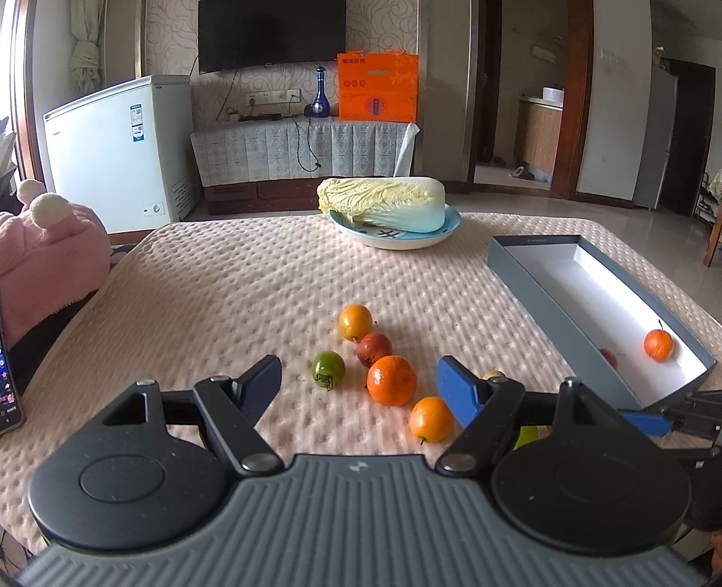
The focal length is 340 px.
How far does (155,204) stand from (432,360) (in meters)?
1.733

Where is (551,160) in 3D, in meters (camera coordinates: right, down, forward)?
(1.767, -1.130, 2.608)

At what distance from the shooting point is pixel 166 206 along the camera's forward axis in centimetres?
151.8

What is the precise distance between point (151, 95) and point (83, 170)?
0.603m

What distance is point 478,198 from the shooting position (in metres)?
2.218

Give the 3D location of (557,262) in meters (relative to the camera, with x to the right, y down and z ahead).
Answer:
(0.298, -0.031, 0.444)

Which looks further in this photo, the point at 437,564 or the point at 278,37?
the point at 278,37

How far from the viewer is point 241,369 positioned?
27.9cm

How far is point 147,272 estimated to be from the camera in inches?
16.08

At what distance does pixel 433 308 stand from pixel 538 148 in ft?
10.645

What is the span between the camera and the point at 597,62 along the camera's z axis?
1672 mm

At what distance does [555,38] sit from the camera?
97.40 inches

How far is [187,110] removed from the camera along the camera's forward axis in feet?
5.412

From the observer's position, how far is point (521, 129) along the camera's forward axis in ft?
9.882

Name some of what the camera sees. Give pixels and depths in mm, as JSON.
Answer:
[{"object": "tablecloth", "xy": [225, 280], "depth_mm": 400}]

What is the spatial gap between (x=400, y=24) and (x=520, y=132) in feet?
6.675

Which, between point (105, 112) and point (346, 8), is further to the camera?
point (346, 8)

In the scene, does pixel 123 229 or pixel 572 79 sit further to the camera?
pixel 572 79
